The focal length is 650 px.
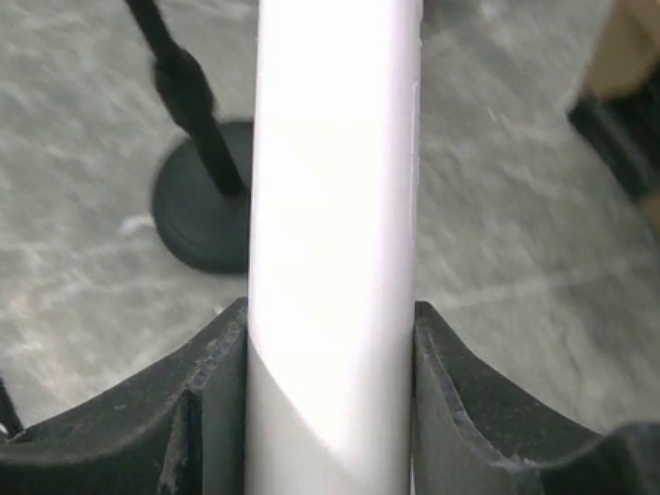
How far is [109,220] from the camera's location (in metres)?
0.436

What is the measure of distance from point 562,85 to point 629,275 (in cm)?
14.4

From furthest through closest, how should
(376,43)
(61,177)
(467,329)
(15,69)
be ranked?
(15,69) > (61,177) > (467,329) > (376,43)

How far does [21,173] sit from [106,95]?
80mm

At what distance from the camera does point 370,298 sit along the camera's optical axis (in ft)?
0.380

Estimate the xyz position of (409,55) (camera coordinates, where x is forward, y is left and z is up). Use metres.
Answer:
(0.125, -0.016, 0.038)

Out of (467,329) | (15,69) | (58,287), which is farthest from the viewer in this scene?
(15,69)

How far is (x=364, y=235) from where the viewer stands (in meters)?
0.116

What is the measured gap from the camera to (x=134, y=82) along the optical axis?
0.472 meters

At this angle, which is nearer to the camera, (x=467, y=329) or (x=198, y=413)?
(x=198, y=413)

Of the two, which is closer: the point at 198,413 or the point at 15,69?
the point at 198,413

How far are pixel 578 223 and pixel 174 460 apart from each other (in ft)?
1.251

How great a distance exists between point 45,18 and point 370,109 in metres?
0.467

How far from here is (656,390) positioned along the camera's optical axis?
1.226 ft

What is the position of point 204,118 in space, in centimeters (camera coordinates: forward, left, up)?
(32.4, 6.3, 6.5)

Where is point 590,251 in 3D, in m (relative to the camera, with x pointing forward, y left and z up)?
(0.405, -0.167, -0.003)

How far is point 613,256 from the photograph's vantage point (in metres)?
0.403

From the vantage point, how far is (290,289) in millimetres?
117

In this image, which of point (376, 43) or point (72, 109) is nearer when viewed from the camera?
point (376, 43)

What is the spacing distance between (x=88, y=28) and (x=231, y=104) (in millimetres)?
134

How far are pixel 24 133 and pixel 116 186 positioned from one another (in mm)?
84

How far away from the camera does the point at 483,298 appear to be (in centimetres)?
40.0

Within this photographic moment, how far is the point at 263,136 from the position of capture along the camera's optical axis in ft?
0.405
